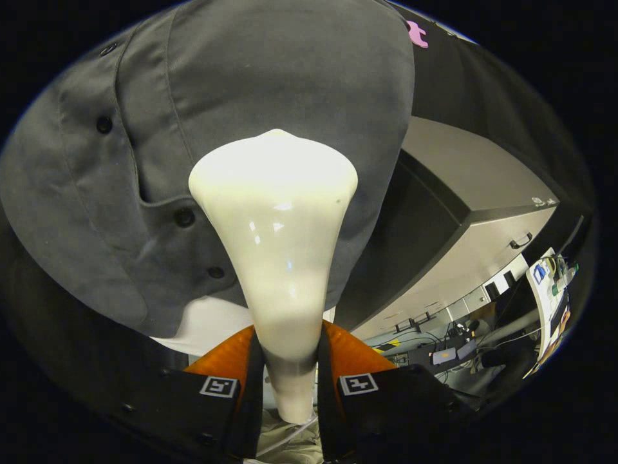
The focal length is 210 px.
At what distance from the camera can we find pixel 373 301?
0.914 ft

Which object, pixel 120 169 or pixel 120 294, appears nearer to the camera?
pixel 120 169

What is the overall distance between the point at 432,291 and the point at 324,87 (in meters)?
0.34

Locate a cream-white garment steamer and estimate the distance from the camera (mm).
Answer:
[277,244], 109 mm

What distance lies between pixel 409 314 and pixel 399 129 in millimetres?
494

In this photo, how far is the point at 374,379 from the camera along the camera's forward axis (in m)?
0.06

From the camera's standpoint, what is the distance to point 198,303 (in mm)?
225

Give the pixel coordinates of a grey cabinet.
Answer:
[471,212]

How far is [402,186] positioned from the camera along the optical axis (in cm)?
18.4

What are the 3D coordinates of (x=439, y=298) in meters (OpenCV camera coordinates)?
(0.294, 0.162, 0.381)

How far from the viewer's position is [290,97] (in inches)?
4.10

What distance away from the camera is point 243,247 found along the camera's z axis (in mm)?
110

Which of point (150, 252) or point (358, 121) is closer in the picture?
point (358, 121)

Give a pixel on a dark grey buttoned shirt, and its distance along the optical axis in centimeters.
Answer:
[233, 109], 10.2 centimeters

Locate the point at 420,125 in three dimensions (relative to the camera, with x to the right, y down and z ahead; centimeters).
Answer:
(18.3, -19.6, 26.3)

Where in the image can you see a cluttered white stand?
(548, 290)

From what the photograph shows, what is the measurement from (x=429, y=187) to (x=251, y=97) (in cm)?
15.0

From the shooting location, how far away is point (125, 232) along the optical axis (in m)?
0.13

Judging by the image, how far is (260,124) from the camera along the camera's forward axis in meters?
0.11

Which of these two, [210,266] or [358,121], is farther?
[210,266]

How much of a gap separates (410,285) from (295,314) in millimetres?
155
